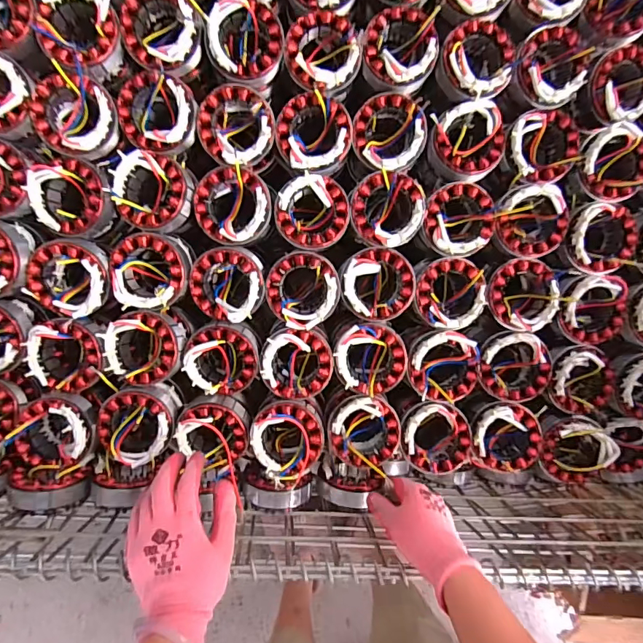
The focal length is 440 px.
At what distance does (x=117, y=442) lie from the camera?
50.3cm

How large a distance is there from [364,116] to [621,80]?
0.325 metres

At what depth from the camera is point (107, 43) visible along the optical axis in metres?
0.475

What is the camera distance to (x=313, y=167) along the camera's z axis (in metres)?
0.500

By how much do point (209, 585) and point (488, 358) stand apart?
390mm

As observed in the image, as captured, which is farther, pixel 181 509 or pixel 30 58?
pixel 30 58

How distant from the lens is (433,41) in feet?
1.626

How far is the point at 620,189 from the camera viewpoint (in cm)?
54.1

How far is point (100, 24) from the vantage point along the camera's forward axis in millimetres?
465

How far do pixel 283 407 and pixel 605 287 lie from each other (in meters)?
0.422

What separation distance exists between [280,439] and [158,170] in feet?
1.171

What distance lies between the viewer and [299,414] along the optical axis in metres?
0.517

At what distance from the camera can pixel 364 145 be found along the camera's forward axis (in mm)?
519

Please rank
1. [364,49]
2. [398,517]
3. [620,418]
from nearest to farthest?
[398,517]
[364,49]
[620,418]

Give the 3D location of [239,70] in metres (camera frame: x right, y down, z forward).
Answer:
(-0.093, -0.283, 0.491)

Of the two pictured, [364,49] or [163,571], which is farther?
[364,49]

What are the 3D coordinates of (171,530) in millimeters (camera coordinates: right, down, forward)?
(-137, 191, 395)

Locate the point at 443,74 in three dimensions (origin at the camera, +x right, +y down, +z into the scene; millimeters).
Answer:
(143, -290, 518)

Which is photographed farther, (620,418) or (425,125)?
(620,418)

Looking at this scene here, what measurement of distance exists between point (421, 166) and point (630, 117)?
0.803 ft

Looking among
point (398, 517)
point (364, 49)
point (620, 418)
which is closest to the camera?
point (398, 517)

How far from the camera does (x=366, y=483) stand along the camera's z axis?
53.5cm

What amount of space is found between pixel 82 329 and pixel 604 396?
640 mm
